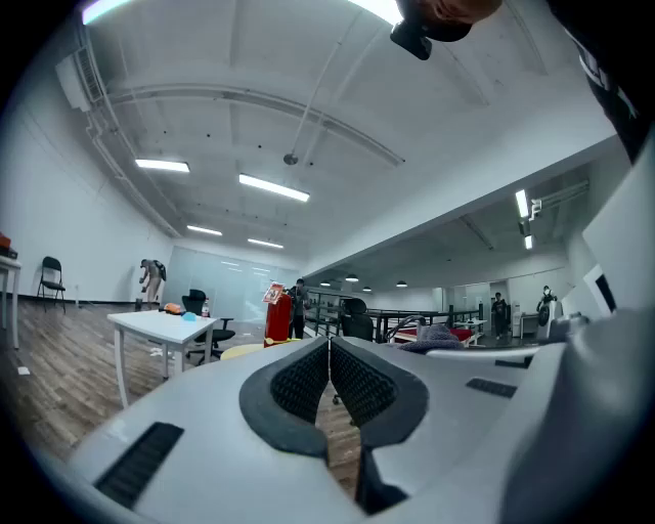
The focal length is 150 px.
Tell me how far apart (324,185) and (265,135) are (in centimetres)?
167.1

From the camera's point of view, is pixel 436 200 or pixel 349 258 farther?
pixel 349 258

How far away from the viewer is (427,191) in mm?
1809

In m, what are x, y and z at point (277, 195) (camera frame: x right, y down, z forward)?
(-1.380, -1.789, 3.902)

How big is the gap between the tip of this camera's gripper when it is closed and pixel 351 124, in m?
2.66

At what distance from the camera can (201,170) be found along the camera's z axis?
283.3cm

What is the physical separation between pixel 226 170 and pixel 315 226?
3.26 m

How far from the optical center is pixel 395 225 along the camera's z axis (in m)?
2.29

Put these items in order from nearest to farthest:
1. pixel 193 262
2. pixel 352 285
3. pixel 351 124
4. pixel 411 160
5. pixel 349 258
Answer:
pixel 351 124, pixel 411 160, pixel 349 258, pixel 193 262, pixel 352 285

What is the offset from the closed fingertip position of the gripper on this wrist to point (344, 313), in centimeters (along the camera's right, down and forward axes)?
(14.8, 46.6, 138.8)

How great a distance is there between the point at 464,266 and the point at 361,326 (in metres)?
6.00

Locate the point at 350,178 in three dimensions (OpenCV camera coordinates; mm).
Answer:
(474, -1820, 3124)

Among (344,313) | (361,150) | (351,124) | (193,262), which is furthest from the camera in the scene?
(193,262)

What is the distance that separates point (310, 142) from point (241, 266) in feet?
16.49

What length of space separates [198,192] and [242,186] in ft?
5.54

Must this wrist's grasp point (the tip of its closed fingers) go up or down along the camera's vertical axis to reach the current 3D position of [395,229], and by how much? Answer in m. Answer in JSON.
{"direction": "up", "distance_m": 0.553}

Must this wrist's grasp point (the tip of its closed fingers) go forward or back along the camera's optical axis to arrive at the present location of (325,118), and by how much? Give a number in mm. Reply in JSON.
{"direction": "forward", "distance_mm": 1567}

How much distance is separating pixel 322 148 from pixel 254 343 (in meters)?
4.21

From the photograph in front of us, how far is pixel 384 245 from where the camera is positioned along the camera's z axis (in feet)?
8.57

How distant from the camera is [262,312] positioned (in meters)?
5.42

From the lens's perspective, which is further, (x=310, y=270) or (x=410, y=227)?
(x=310, y=270)

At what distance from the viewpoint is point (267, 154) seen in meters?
2.59

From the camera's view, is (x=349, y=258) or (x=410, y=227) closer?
(x=410, y=227)

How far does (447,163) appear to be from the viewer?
1.52 metres

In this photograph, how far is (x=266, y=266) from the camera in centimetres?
597.6

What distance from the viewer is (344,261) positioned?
3.80 meters

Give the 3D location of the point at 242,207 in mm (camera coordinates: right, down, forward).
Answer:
(-2817, -1778, 4500)
